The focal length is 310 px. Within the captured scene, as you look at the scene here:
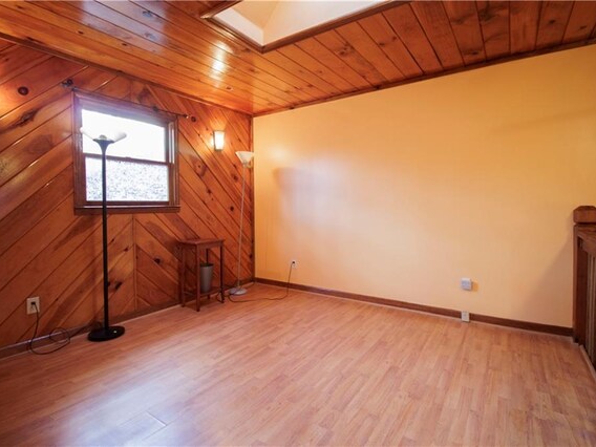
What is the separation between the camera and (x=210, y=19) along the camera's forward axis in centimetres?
222

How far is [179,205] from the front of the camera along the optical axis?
12.0 ft

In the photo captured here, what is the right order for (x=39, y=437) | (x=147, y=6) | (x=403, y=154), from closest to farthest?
(x=39, y=437)
(x=147, y=6)
(x=403, y=154)

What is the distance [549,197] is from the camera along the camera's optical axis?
2.68 meters

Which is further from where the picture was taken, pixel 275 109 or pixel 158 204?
pixel 275 109

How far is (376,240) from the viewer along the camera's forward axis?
3606mm

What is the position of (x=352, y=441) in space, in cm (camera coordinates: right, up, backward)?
(27, -109, -156)

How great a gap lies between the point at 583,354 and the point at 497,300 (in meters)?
0.69

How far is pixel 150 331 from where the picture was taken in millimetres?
2960

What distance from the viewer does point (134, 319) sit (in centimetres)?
323

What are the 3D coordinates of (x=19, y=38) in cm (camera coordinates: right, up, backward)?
(-212, 141, -241)

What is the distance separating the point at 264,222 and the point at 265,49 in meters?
2.43

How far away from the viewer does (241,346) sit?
2.62m

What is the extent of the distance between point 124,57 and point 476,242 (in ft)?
12.0

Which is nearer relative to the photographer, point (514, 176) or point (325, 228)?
point (514, 176)

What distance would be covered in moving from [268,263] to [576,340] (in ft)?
11.2

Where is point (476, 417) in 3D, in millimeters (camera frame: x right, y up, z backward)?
(995, -1076, -1729)

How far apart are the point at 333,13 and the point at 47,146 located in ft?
8.26

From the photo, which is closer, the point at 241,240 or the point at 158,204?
the point at 158,204

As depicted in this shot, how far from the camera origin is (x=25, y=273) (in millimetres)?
2521

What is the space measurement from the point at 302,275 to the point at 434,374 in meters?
2.27

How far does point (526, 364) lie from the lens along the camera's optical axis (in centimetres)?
226

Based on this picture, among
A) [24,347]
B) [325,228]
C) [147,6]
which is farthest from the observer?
[325,228]
